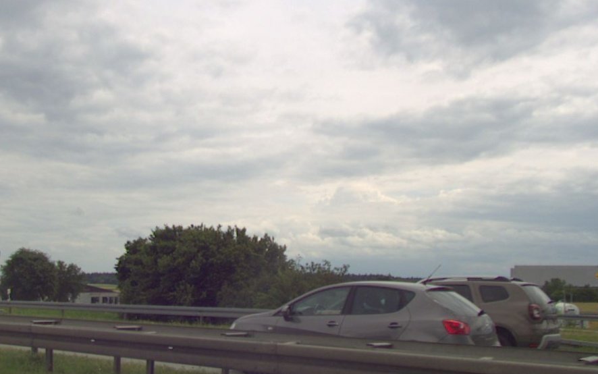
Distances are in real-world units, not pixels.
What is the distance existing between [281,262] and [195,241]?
200 inches

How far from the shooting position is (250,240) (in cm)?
4009

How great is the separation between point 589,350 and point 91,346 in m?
5.30

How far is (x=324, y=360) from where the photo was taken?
6.26m

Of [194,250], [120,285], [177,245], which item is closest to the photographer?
[194,250]

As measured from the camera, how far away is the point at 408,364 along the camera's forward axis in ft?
19.1

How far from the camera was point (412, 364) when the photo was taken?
228 inches

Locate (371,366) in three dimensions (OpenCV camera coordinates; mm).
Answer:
(638, 1564, 6093)

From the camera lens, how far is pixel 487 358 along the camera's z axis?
21.6 feet

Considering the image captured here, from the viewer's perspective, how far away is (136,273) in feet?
141

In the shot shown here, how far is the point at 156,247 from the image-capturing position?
37840 millimetres

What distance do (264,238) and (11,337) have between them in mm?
30286

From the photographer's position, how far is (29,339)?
28.1 feet

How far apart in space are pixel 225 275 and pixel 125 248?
38.0ft

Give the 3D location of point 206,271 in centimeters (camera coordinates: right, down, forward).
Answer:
(-514, 451, 3696)

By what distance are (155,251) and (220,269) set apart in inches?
217

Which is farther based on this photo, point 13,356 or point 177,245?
point 177,245

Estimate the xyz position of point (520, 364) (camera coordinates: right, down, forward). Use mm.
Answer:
(1957, 1566, 6337)

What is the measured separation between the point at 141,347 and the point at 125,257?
34266 millimetres

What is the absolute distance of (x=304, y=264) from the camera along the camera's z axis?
34921 mm

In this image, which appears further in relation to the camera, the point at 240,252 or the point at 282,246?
the point at 282,246

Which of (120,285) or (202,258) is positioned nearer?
(202,258)

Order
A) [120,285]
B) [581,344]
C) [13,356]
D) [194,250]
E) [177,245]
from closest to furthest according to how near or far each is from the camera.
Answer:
1. [581,344]
2. [13,356]
3. [194,250]
4. [177,245]
5. [120,285]
